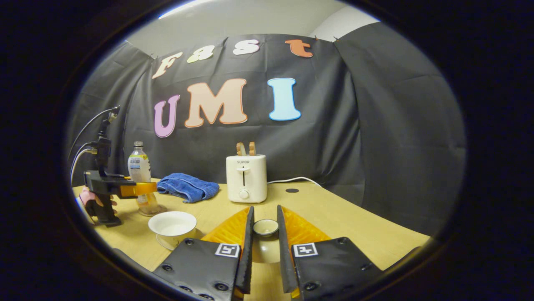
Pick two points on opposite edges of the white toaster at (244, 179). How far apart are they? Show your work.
Physical size ≈ 13.5 cm
Edges: (226, 180), (266, 178)
Size in the image = sqrt((266 - 226)^2 + (180 - 178)^2) = 40 px
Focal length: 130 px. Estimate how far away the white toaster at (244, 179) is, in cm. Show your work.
Distance from the camera = focal length * physical size / size in the image = 130 * 13.5 / 40 = 43.9 cm
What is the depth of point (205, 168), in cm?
71.2
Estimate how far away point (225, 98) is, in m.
0.69
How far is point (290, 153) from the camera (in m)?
0.67
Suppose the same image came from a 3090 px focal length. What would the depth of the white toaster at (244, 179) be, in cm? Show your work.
Distance from the camera = focal length * physical size / size in the image = 3090 * 13.5 / 40 = 1042.9 cm
